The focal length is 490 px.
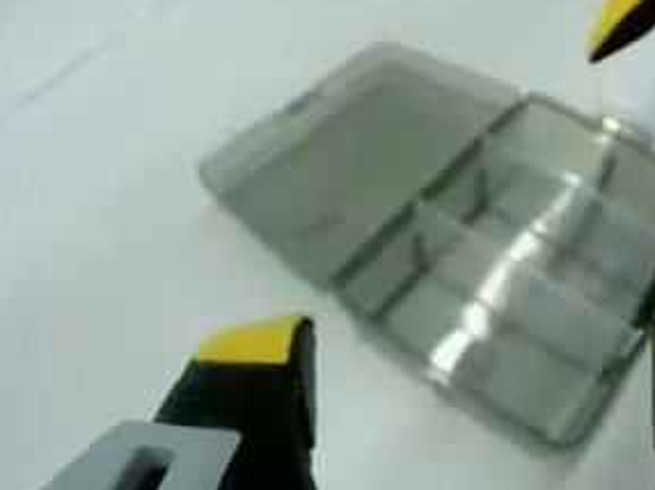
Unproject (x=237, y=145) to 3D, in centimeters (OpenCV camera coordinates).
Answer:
(-5.5, -5.6, 28.6)

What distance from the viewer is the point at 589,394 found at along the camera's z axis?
0.20 meters

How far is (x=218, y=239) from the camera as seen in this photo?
287 millimetres

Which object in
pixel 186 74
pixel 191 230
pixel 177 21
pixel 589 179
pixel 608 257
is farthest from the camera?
pixel 177 21

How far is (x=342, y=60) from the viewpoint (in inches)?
14.21

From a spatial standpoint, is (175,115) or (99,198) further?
(175,115)

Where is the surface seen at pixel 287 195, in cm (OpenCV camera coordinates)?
(-2.2, -2.6, 26.9)

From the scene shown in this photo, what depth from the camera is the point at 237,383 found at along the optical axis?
0.296 ft

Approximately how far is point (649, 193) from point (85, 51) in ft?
1.67

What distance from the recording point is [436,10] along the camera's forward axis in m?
0.38

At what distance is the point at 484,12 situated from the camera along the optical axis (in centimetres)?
37.3

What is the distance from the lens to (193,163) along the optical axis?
324 millimetres

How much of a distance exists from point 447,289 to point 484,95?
0.406ft

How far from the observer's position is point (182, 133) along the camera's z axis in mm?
342

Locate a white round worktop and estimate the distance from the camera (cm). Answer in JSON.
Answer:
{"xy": [67, 111], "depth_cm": 38.4}

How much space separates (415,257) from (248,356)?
15.6 cm

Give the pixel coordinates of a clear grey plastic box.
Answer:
(456, 236)

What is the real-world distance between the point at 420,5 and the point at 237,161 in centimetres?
23.7

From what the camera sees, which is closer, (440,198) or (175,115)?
(440,198)
